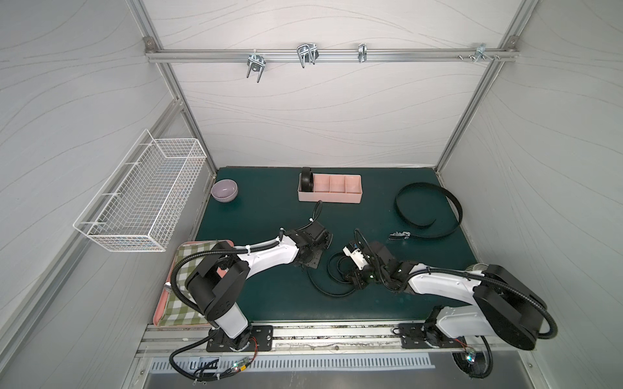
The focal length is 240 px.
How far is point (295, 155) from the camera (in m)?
1.206
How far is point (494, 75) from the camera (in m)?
0.879
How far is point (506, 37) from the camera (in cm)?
79.6
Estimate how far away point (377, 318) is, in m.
0.799
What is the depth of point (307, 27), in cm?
77.9
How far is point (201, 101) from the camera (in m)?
0.971
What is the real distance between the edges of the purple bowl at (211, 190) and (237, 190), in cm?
12.3
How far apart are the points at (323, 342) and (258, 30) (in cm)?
103.0
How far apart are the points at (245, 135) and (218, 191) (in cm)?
28.7
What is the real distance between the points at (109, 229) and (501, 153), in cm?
124.4
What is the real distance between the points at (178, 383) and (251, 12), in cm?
113.2
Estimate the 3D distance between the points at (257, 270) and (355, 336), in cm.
45.9
